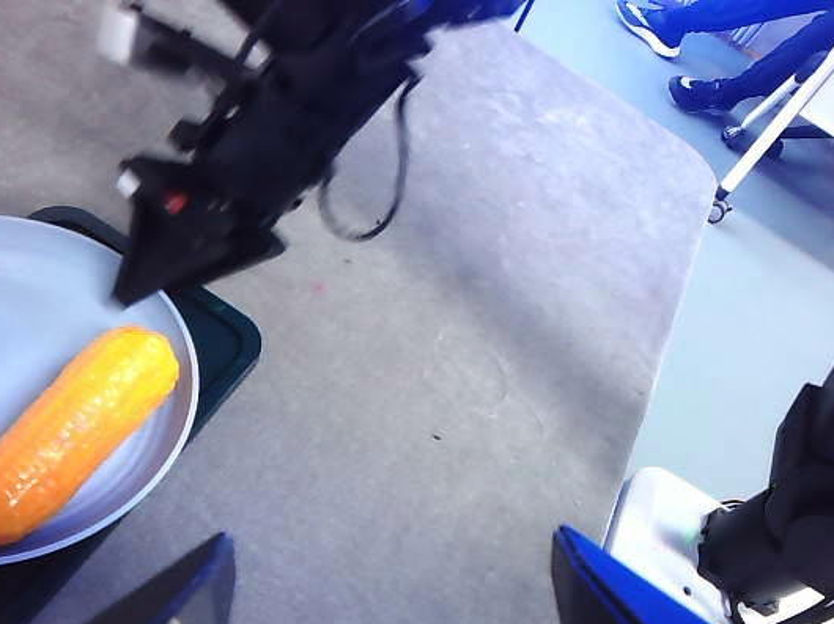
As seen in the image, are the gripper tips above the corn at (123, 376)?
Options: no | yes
no
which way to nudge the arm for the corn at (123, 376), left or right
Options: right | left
left
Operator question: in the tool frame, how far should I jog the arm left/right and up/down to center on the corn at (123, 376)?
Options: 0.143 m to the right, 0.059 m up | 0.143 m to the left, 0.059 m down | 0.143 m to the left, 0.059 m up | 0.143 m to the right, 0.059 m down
0.143 m to the left, 0.059 m down
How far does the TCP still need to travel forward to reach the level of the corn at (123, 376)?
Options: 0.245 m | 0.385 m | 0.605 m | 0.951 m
0.245 m
